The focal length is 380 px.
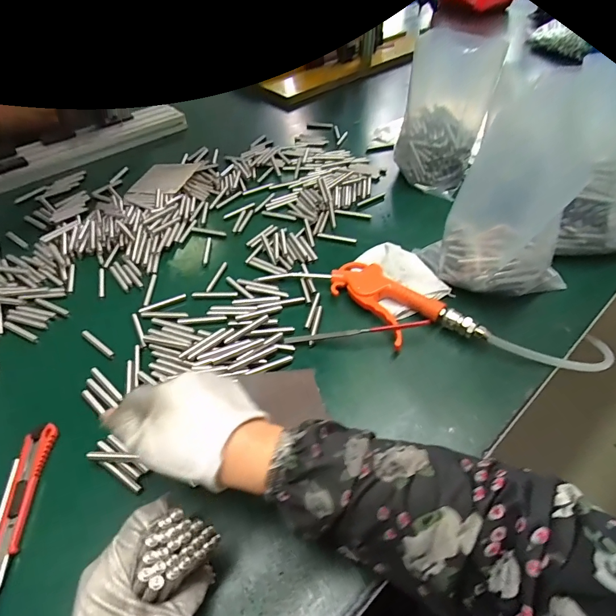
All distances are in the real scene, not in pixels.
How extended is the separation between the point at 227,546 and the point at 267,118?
3.417 ft

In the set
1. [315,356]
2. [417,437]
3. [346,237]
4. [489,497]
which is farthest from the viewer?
[346,237]

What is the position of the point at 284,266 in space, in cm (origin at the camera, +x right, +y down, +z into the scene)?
(-3.2, -5.7, 52.9)

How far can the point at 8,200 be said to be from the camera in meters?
0.689

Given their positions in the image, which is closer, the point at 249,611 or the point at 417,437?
the point at 249,611

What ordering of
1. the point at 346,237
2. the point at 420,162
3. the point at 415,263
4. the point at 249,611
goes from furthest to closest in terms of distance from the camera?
1. the point at 420,162
2. the point at 346,237
3. the point at 415,263
4. the point at 249,611

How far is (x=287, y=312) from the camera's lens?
0.472 metres

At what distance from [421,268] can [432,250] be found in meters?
0.042

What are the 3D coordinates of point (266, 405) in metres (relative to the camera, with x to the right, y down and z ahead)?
(-0.039, 0.090, 0.356)

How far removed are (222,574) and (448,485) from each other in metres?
0.190

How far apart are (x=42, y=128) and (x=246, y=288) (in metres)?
0.628

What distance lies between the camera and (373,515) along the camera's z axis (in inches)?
9.00

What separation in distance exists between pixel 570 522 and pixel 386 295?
29.8 centimetres

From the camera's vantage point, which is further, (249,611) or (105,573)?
(249,611)

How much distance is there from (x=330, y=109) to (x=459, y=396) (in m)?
0.988

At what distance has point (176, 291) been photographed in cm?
50.6

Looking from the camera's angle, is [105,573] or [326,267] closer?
[105,573]

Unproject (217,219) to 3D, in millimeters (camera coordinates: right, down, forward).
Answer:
(-149, -145, 630)

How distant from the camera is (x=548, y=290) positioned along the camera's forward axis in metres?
0.488

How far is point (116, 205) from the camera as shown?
63.9 cm

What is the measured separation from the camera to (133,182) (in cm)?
72.6

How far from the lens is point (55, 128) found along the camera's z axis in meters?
0.789

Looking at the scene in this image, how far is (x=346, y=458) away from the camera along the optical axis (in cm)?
24.0
